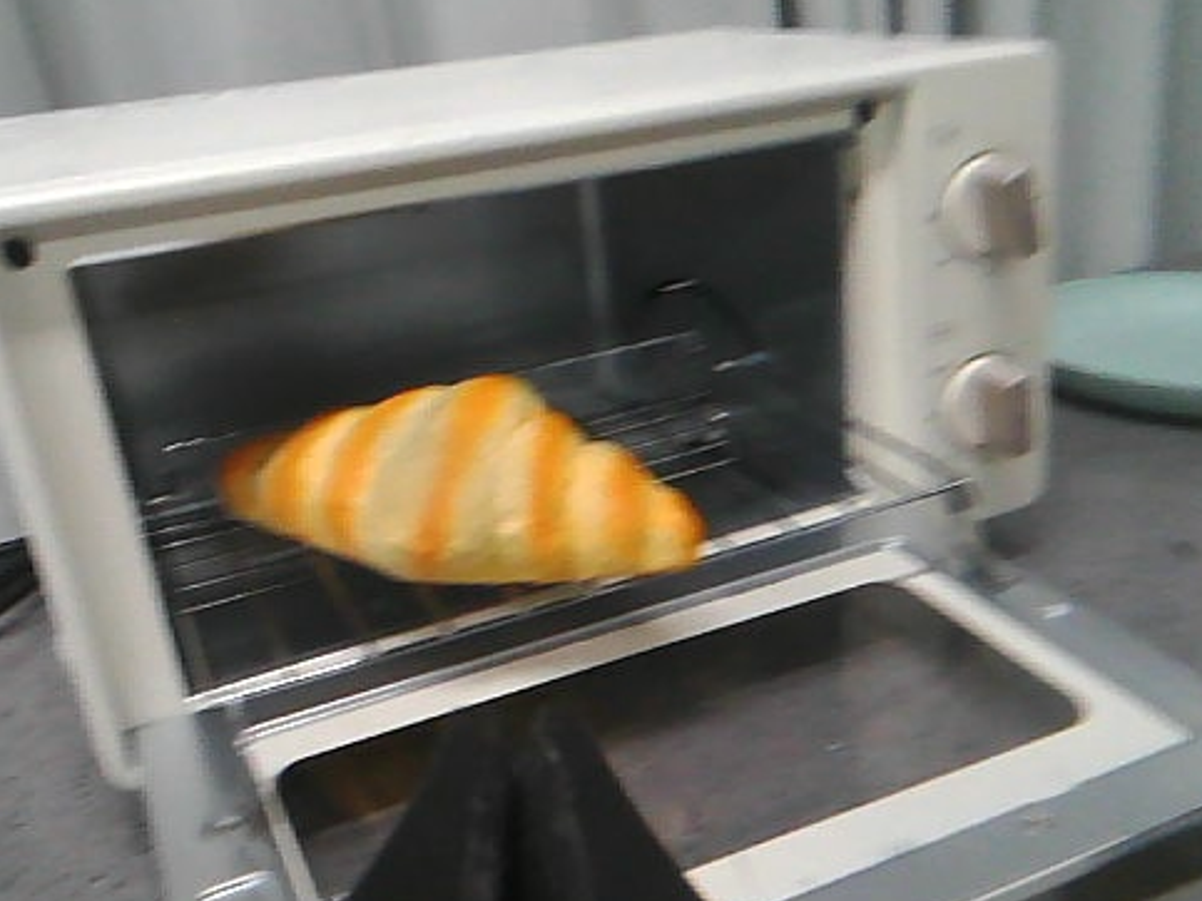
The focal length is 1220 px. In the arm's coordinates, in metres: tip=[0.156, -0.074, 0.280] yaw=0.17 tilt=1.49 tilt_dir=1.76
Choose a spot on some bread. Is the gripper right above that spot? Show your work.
Bread: at (466, 484)
Going straight down, the gripper lands: below the image
Gap right in the image: about -0.023 m
Gap up in the image: about 0.206 m
Image right, in the arm's axes = (cos(yaw), sin(yaw)) = (cos(0.17), sin(0.17)) = (0.986, 0.169)
Image up, in the arm's axes = (-sin(yaw), cos(yaw)) = (-0.169, 0.986)
Move = gap right * image right + gap up * image up = -0.023 * (0.986, 0.169) + 0.206 * (-0.169, 0.986) = (-0.057, 0.199) m
Goal = tip + move = (0.156, -0.074) + (-0.057, 0.199) = (0.099, 0.125) m
Length of the move = sqrt((-0.057)^2 + 0.199^2) = 0.207 m
Lined up (within 0.02 m)? 0.207 >= 0.02, so no
